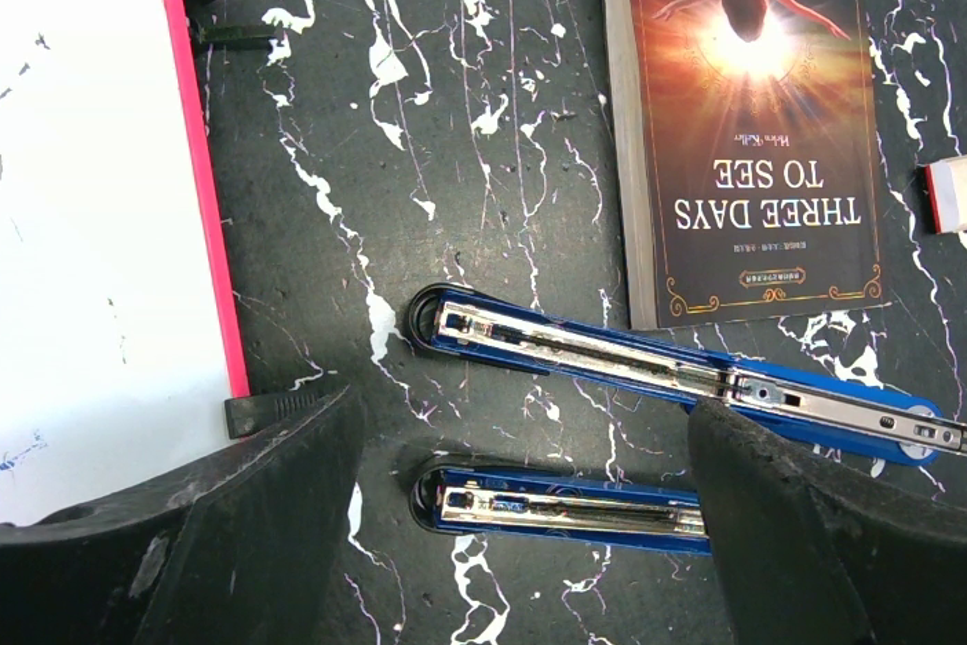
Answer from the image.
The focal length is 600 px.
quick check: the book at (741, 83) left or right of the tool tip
right
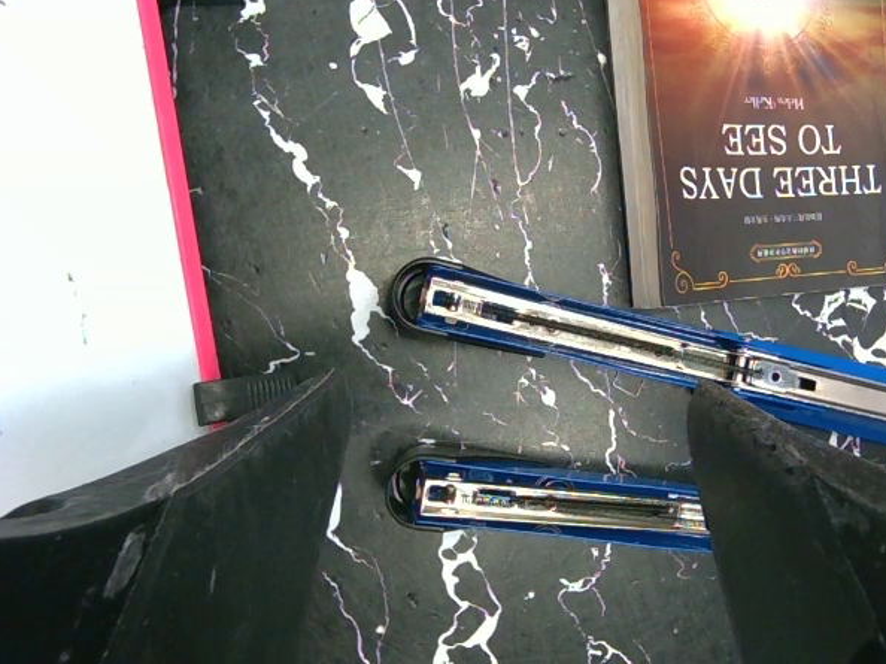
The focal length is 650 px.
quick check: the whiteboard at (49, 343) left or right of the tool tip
left
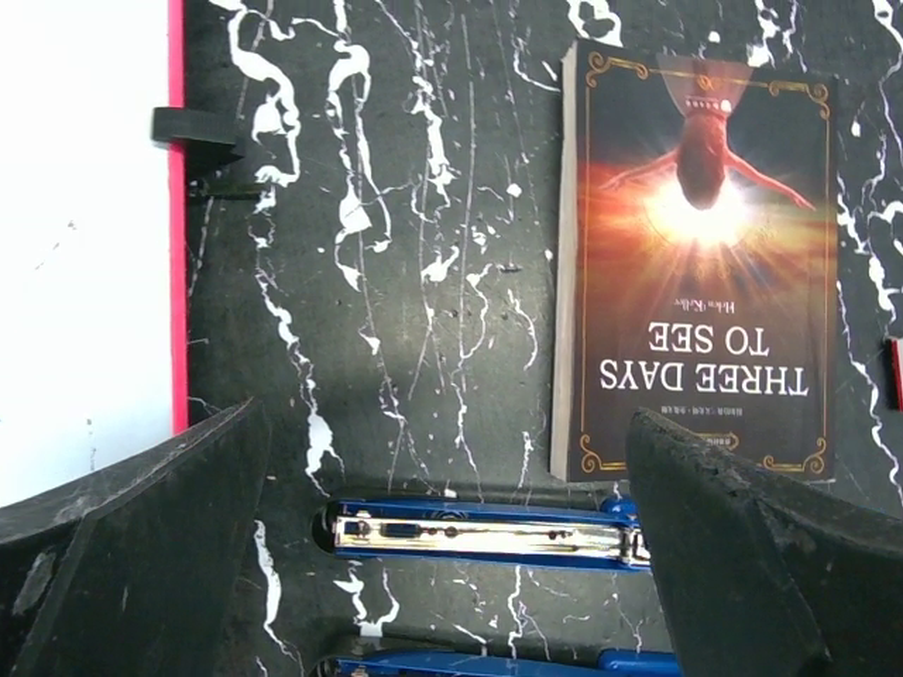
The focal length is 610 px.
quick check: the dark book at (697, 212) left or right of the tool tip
right
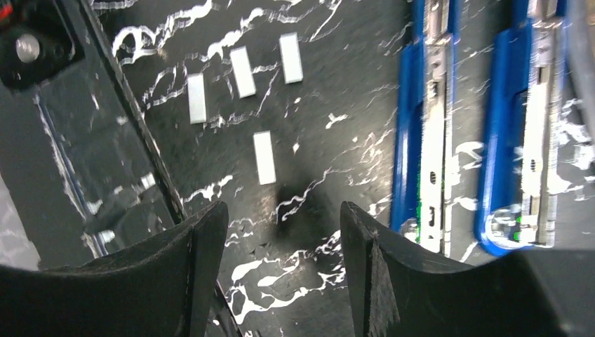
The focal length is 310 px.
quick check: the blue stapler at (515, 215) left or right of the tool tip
right
